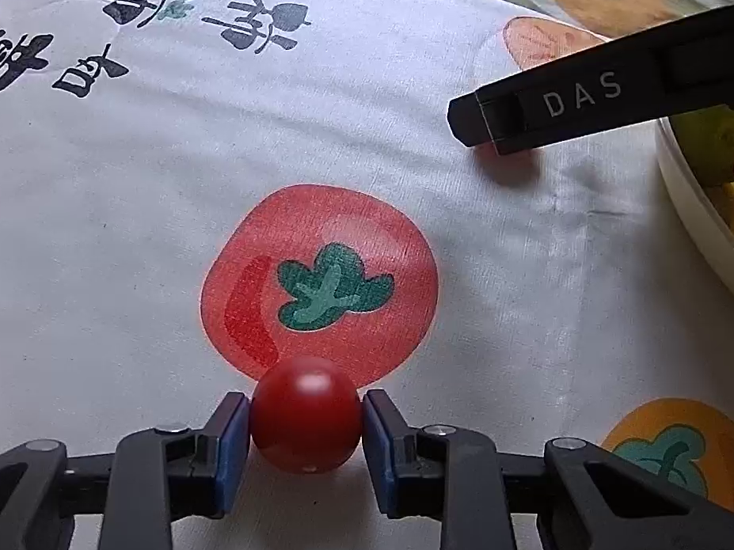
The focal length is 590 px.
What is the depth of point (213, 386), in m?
0.178
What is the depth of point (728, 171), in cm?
21.4
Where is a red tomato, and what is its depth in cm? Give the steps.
Location: (306, 408)
Edges: (305, 356), (305, 472)
Size in the image = 472 − 356 = 116 px
Real size ≈ 3.0 cm
Depth = focal length × real size ÷ size in the image = 590 × 3.0 ÷ 116 = 15.3 cm
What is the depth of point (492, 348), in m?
0.191
